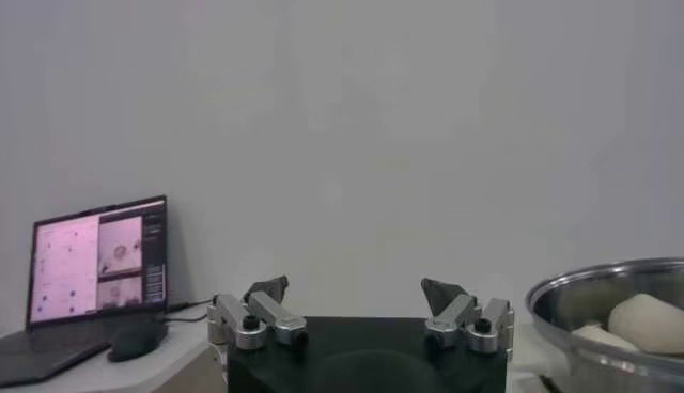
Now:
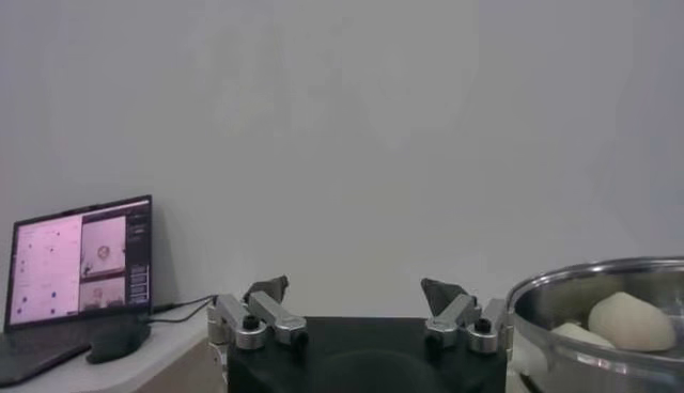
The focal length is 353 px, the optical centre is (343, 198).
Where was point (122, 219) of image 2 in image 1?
[138, 219]
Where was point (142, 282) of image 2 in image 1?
[158, 281]
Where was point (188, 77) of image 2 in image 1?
[202, 78]
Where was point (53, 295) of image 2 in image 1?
[72, 294]
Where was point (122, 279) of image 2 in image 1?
[138, 278]
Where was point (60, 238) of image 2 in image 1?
[78, 238]
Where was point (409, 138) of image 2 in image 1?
[423, 137]
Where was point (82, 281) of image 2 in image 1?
[100, 280]
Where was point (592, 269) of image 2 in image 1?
[613, 270]
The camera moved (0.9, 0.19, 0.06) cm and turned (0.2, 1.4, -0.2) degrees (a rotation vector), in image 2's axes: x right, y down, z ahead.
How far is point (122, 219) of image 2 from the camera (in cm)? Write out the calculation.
Match in image 1: (138, 219)
Lens distortion: small
With the camera's turn undone = (138, 219) rotated by (-0.2, -1.4, 0.2) degrees = (126, 220)
Parallax in x = 126 - 122 = 4 px, too small to triangulate
Depth by eye ≈ 75.8 cm
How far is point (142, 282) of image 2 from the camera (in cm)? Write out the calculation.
Match in image 1: (158, 281)
Lens distortion: small
With the camera's turn undone = (158, 281) rotated by (-0.2, -1.4, 0.2) degrees = (146, 283)
Parallax in x = 146 - 142 = 4 px, too small to triangulate
Depth by eye ≈ 71.6 cm
